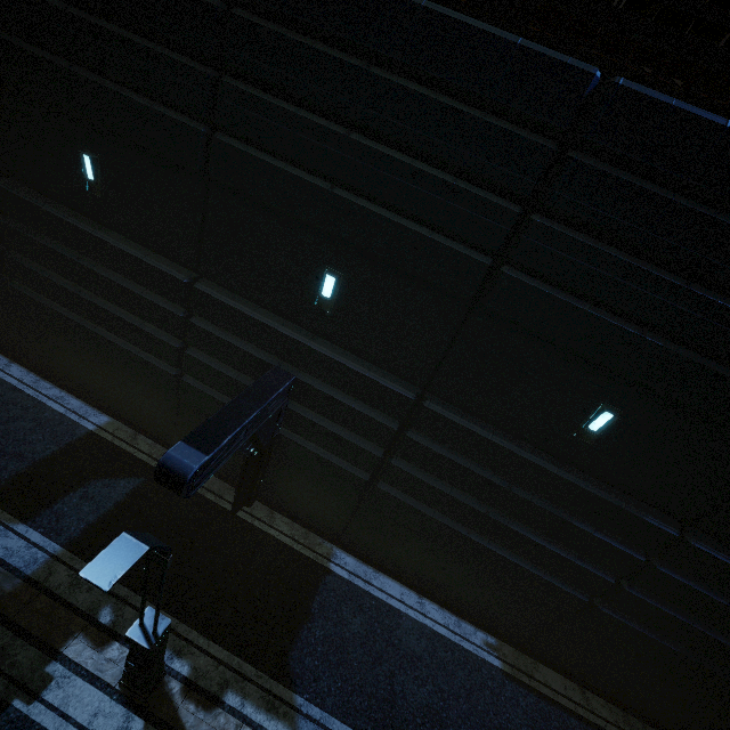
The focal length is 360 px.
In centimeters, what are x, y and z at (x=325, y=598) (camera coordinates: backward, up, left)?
(-966, -617, 104)

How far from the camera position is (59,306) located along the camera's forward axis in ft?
34.3

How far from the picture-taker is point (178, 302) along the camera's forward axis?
891cm

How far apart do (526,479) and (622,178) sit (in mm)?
5853

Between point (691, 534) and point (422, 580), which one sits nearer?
point (691, 534)

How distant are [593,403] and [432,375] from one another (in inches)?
123

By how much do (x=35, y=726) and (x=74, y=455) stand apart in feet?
19.7

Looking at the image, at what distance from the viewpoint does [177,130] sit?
7148 mm

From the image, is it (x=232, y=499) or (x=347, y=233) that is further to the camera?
(x=232, y=499)

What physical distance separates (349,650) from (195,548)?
4631mm

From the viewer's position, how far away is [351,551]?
11.0 meters

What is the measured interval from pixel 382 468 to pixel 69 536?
7.68 m

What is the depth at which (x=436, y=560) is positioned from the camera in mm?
10125

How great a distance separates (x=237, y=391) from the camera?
9.52m

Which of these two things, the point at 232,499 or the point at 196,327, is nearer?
the point at 196,327

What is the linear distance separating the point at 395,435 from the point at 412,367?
68.7 inches

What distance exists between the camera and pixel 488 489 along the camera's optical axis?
329 inches

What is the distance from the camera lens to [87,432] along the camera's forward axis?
1102cm

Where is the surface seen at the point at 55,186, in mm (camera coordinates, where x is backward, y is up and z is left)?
(-8867, 4337, 7523)

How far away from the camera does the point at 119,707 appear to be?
6.82 meters

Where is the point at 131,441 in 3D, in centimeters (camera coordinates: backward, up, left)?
(-1130, -238, 722)

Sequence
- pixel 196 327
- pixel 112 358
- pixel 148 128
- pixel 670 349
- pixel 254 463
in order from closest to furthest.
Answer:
pixel 670 349 < pixel 148 128 < pixel 196 327 < pixel 254 463 < pixel 112 358

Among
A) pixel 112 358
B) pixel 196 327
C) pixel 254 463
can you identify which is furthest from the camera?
pixel 112 358
